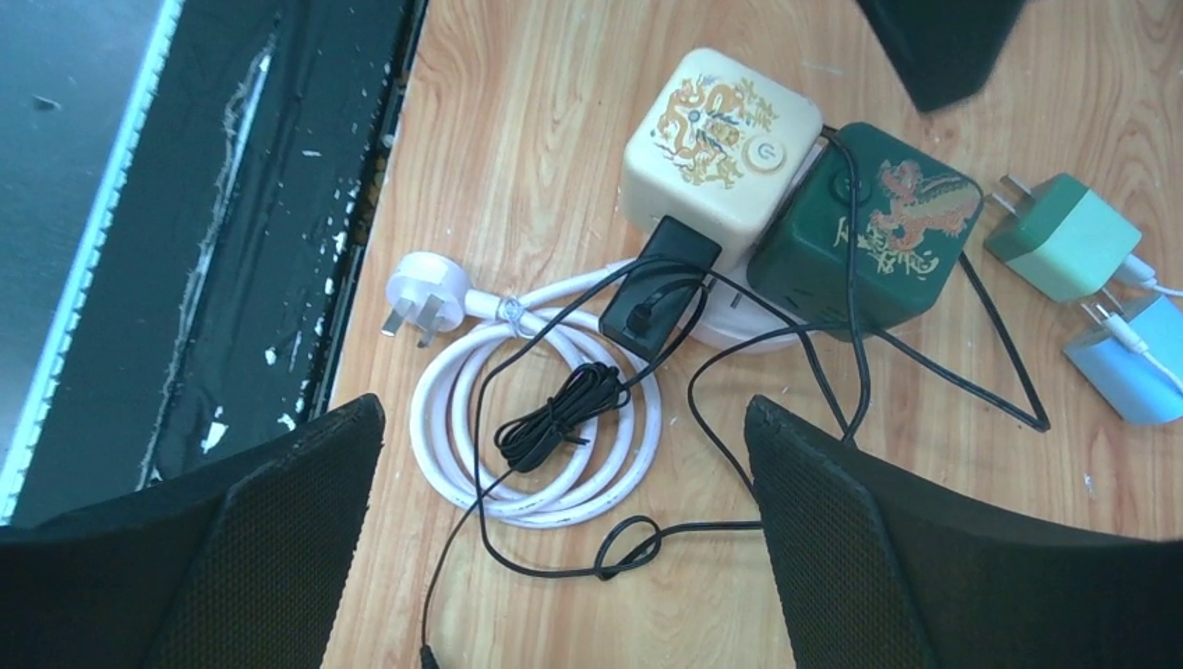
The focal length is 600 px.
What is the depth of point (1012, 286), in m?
0.288
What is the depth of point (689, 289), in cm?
21.9
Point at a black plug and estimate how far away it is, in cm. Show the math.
Location: (659, 286)
Edge pixels: (622, 346), (693, 231)
Apparent size = sqrt((693 - 622)^2 + (346 - 231)^2) = 135 px
True size ≈ 5.0 cm
Depth = focal length * true size / apparent size = 600 * 5.0 / 135 = 22.2 cm
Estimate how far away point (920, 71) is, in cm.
12.5
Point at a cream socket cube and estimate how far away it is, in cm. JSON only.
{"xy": [717, 133], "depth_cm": 20.9}
